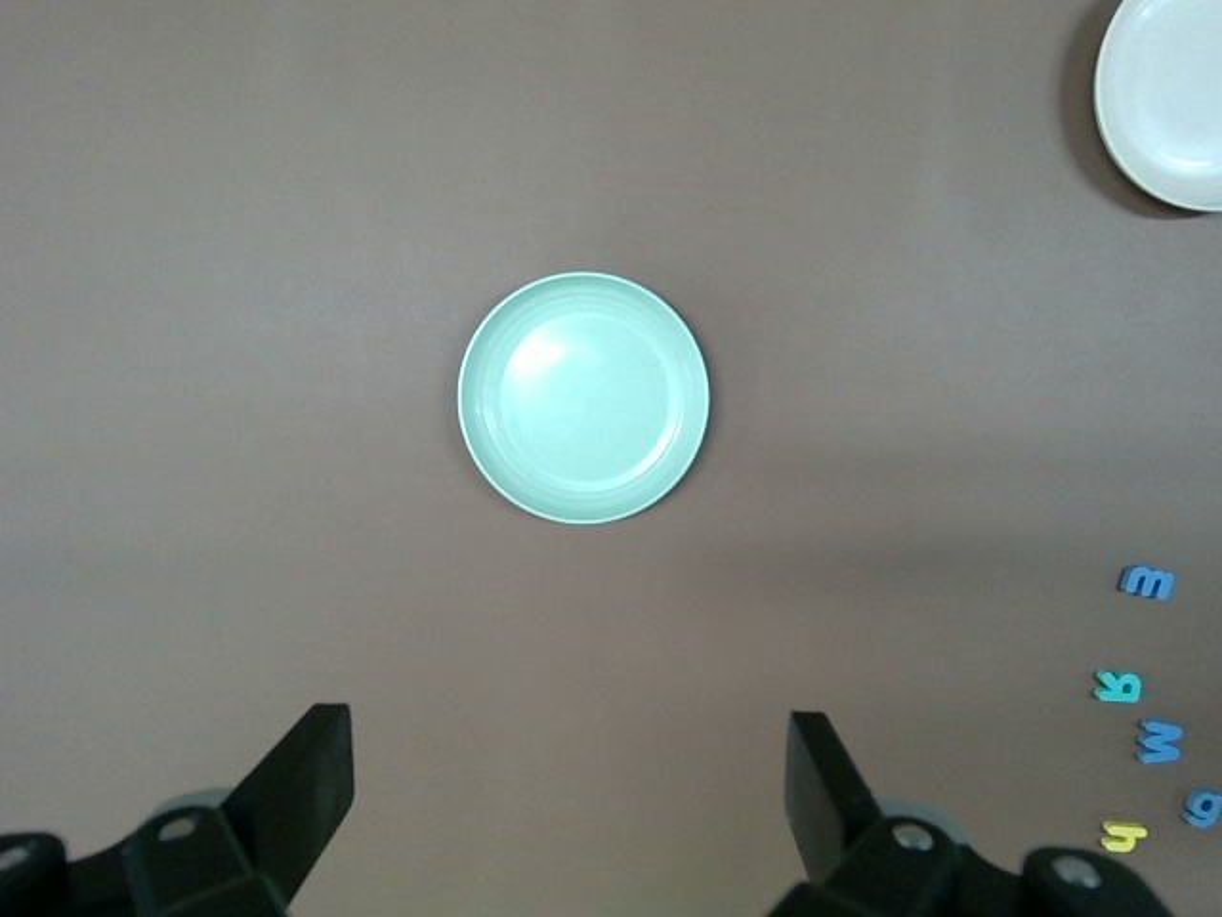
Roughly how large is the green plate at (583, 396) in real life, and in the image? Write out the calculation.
Physical span ≈ 20.1 cm
Opposite edges: (494, 309), (672, 487)
Span in the image = √((672 − 494)² + (487 − 309)²) = 252 px
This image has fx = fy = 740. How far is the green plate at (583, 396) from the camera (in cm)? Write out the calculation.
Depth = focal length × physical span / span in the image = 740 × 20.1 / 252 = 59.0 cm
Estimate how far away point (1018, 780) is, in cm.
65.6
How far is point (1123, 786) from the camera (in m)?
0.657
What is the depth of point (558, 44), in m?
0.580
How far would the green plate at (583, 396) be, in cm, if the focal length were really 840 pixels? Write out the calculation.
Depth = focal length × physical span / span in the image = 840 × 20.1 / 252 = 67.0 cm
